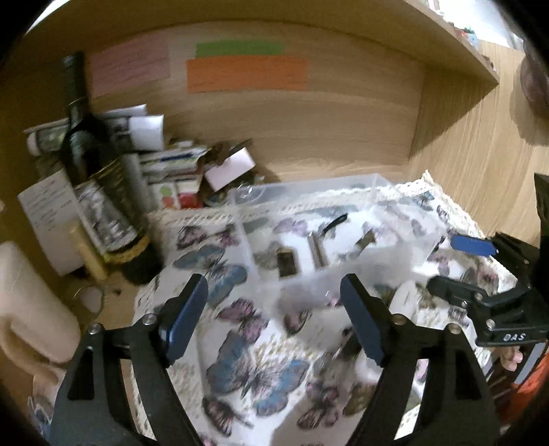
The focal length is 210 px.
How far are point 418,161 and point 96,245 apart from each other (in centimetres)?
68.8

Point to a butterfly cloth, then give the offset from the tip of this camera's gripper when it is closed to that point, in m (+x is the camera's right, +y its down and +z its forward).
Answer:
(254, 371), offset (-0.019, 0.107, 0.032)

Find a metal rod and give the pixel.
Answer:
[317,248]

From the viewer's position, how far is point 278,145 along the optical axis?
38.0cm

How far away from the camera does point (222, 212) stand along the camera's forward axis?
0.998 feet

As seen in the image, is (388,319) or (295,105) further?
(295,105)

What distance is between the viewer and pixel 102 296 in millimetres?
212

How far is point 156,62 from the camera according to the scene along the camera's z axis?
0.22m

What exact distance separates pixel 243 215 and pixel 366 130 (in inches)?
12.80

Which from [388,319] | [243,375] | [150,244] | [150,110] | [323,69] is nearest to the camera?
[388,319]

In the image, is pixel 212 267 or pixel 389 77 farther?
pixel 389 77

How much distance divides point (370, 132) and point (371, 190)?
15.4 centimetres

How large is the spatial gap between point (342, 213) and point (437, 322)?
0.806ft

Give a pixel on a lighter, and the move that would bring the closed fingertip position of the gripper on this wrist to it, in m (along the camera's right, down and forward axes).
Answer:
[287, 262], offset (0.016, 0.017, 0.128)

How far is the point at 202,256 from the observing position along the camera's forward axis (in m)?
0.27

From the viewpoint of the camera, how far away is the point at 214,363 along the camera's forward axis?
16.3 centimetres

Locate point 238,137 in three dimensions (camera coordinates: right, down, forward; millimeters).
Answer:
(-63, -149, 350)

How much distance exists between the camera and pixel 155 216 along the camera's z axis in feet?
0.83

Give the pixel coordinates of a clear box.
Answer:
(309,195)

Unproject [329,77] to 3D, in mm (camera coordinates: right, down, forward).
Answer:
(102, -268, 314)

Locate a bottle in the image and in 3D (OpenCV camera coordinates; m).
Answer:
(103, 192), at (-0.166, -0.028, 0.154)

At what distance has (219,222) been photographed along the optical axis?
304 millimetres
